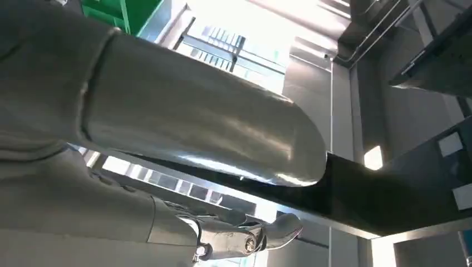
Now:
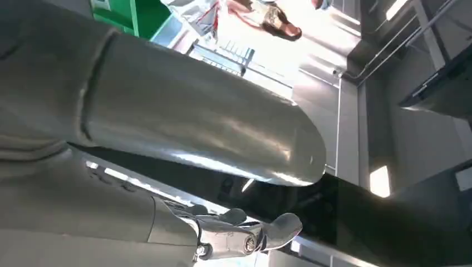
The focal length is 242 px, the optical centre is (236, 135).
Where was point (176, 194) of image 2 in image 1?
[178, 176]
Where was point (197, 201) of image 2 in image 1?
[199, 183]
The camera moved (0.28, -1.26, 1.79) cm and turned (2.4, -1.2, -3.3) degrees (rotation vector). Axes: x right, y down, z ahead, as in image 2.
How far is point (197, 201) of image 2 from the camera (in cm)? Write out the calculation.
Match in image 1: (199, 183)
Lens distortion: small
Corrected for the turn = (199, 183) rotated by (-2.4, 1.2, 3.3) degrees = (201, 191)
Disparity in y = 191 - 201 = -10 px
Pixels from centre = 191 - 135 = 56 px
Depth = (focal length * move down - pixels from centre * move ahead) / disparity = (242 * (-1.26) - 56 * 1.79) / (-10) = (-304.92 - 100.24) / (-10) = -405.16 / (-10) = 40.5 cm
